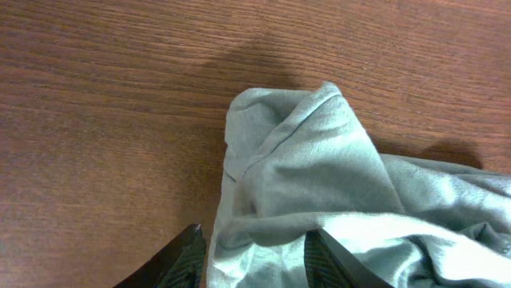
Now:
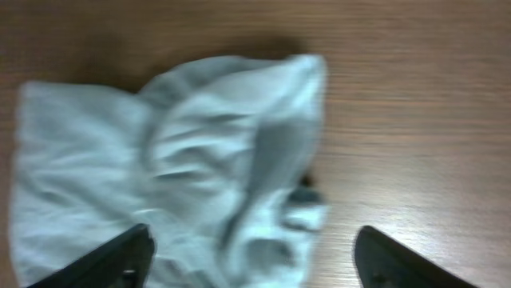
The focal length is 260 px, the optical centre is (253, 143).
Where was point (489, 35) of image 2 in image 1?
out of view
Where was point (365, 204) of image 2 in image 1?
out of view
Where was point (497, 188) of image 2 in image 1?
out of view
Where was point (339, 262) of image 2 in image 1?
out of view
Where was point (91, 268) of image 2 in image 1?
on the gripper
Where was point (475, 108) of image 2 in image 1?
out of view
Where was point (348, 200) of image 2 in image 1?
out of view
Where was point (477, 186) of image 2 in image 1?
out of view
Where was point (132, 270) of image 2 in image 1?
on the gripper
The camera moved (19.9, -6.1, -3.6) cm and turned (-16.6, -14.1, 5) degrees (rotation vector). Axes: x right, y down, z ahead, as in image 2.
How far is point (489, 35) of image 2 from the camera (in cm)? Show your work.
Match in image 1: out of view, so can't triangulate
Depth by eye ≈ 13.9 cm
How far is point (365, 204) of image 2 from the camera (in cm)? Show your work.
Match in image 1: out of view, so can't triangulate
Depth by eye ≈ 17.2 cm
